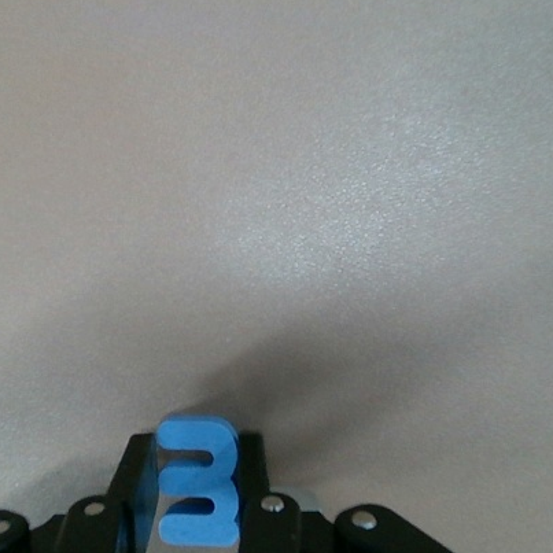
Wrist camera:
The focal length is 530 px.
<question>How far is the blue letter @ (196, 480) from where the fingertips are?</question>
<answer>0.017 m</answer>
